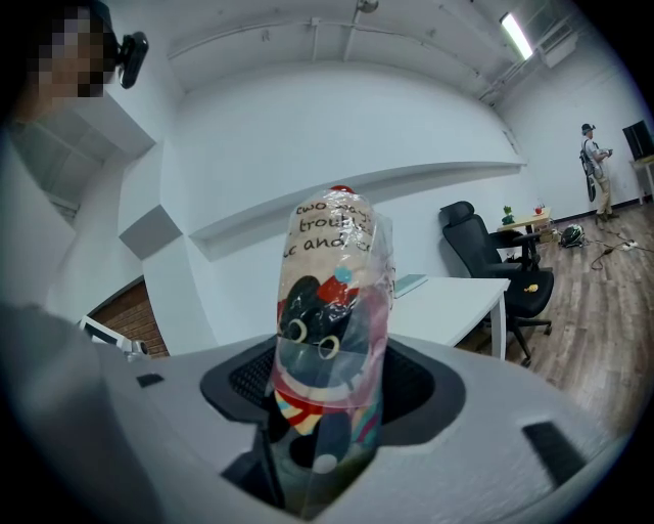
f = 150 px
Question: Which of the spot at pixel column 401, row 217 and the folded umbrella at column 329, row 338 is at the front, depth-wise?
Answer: The folded umbrella at column 329, row 338.

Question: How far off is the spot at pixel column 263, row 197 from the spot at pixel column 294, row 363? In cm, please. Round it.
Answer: About 86 cm.

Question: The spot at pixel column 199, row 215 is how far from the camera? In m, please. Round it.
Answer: About 0.71 m.

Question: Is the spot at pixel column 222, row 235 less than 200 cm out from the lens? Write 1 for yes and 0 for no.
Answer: 1

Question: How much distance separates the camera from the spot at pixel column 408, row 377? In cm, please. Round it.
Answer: About 7 cm.

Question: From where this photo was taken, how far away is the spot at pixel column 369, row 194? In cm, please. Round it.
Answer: About 103 cm.

